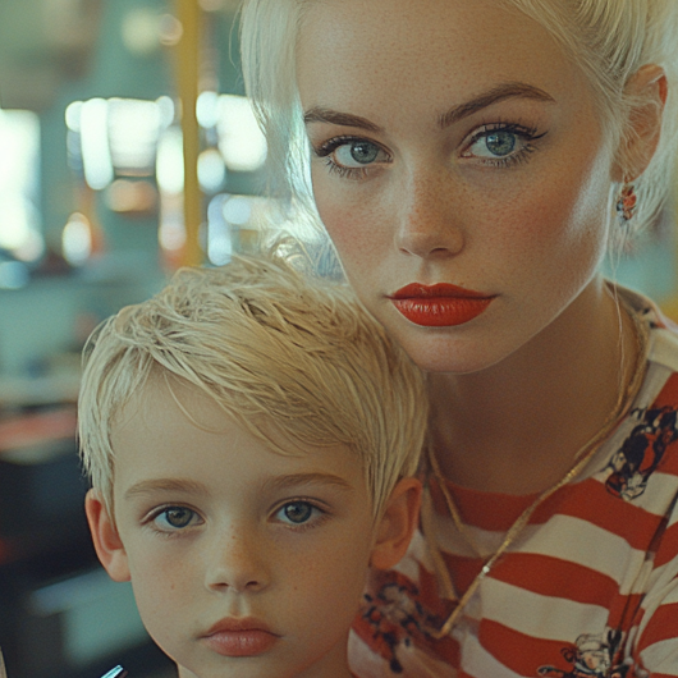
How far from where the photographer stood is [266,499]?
1.01 meters

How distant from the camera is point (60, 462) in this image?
12.4 ft

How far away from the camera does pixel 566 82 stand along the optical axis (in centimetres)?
106

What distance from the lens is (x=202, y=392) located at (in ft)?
3.34

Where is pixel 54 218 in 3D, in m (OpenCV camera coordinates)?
(-0.95, -0.41, 4.44)

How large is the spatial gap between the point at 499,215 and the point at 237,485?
0.30 meters

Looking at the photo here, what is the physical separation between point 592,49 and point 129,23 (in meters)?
3.85

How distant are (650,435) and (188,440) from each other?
0.45m

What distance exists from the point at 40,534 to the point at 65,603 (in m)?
0.35

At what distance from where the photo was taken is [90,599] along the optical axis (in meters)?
4.45

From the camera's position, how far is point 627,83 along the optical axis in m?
1.13

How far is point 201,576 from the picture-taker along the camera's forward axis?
1.01 metres

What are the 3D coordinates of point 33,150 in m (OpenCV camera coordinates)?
(-0.99, -0.62, 4.33)

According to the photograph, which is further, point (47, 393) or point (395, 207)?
point (47, 393)

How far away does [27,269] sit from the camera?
4359 millimetres

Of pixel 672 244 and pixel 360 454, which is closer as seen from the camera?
pixel 360 454

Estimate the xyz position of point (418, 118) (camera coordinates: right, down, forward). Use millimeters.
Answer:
(64, -177, 1032)

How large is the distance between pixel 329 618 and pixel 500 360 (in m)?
0.26

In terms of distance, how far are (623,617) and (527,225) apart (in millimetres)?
383

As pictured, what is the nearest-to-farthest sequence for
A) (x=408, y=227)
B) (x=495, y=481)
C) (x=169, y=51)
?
(x=408, y=227), (x=495, y=481), (x=169, y=51)

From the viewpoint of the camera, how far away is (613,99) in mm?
1116

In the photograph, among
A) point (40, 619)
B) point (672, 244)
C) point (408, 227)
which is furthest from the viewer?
point (672, 244)

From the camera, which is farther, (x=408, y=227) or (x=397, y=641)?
(x=397, y=641)
